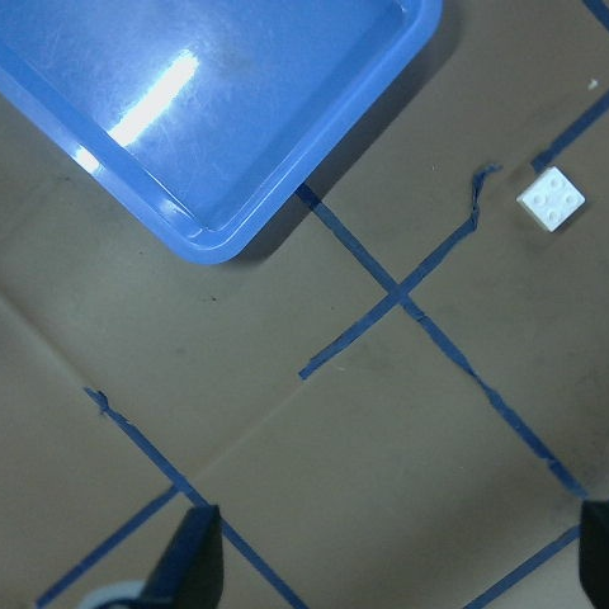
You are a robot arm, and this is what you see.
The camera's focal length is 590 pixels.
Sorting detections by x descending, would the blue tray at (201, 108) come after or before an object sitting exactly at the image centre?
after

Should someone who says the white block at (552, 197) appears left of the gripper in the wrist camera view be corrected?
yes

